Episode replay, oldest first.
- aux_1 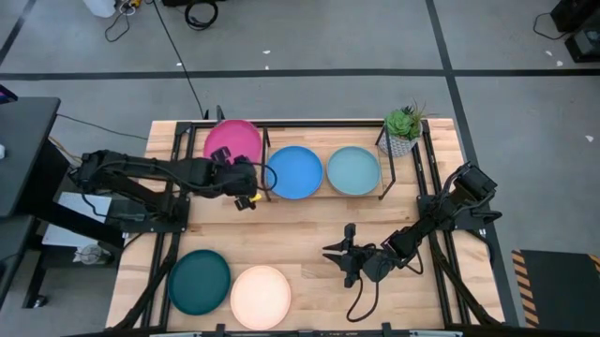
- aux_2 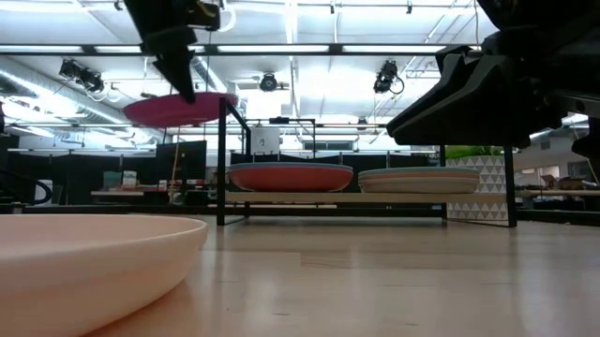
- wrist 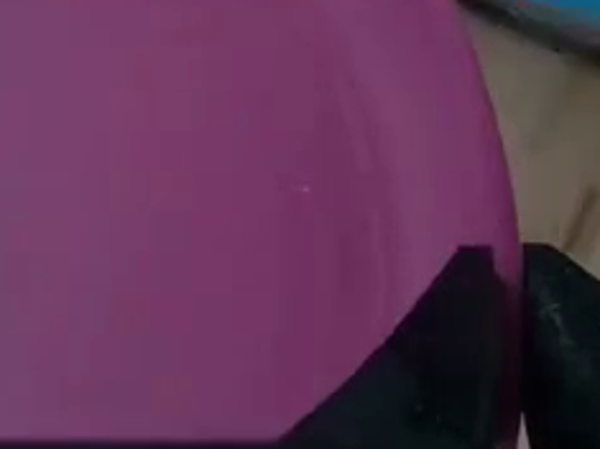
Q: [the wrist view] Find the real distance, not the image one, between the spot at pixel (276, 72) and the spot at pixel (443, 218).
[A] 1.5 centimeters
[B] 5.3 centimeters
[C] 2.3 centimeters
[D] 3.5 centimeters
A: [D]
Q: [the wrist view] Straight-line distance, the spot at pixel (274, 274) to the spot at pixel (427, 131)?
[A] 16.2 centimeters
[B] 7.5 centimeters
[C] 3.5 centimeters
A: [C]
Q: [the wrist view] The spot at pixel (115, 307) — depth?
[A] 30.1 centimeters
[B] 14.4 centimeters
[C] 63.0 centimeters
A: [B]
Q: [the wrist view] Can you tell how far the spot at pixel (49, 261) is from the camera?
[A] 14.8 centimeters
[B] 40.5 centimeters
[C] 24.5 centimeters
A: [A]
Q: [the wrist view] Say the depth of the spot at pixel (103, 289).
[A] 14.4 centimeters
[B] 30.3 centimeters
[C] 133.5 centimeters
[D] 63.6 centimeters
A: [A]
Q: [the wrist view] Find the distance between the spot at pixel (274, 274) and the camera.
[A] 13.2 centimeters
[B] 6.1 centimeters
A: [A]
